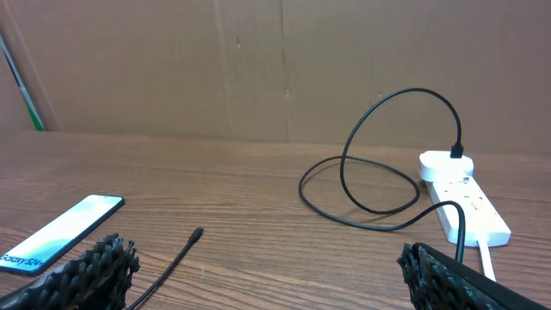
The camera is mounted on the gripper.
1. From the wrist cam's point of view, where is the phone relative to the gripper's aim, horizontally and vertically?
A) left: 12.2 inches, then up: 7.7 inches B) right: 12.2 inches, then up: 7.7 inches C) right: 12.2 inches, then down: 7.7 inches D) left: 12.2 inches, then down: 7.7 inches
D
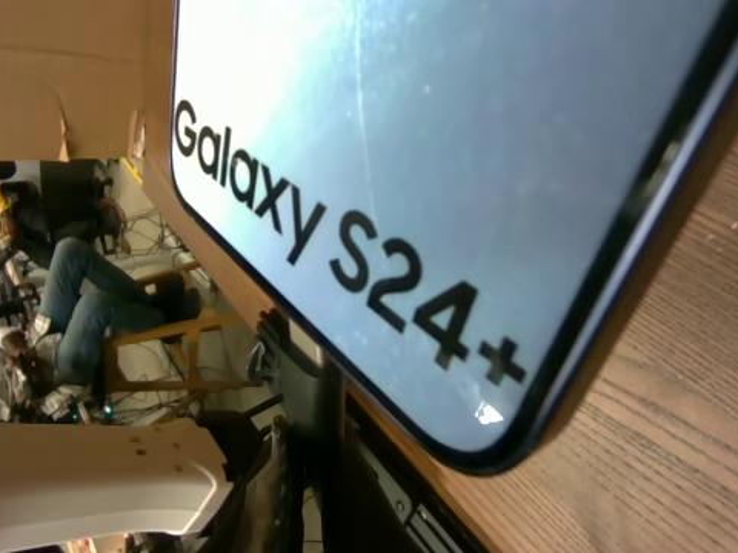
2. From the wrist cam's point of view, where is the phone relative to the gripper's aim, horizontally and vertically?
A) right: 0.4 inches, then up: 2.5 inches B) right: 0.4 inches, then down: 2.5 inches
A
